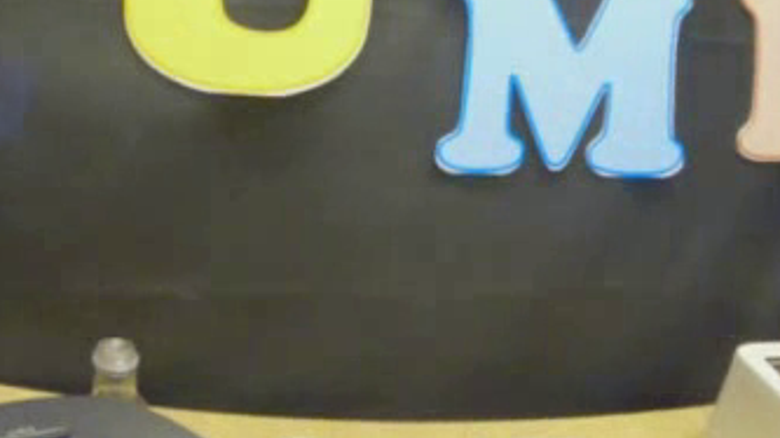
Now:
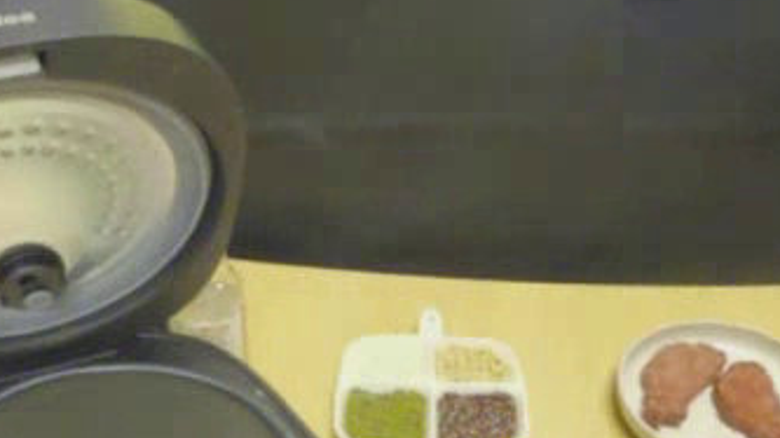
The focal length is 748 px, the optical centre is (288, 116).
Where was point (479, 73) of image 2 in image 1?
[333, 247]
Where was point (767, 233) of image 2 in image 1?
[586, 377]
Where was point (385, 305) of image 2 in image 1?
[257, 437]
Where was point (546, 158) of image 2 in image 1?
[390, 318]
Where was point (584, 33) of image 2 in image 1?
[421, 218]
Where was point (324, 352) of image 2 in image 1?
out of view
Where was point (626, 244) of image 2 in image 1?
[461, 392]
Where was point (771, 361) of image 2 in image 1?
out of view
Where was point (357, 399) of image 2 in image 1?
out of view
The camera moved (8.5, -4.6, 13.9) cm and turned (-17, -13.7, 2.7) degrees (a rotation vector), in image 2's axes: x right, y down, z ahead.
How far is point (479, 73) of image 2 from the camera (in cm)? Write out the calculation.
In image 1: (333, 247)
Lens distortion: too large to triangulate
Estimated depth ≈ 80.5 cm
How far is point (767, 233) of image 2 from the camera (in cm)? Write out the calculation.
In image 1: (586, 377)
Lens distortion: too large to triangulate
Estimated depth ≈ 83.4 cm
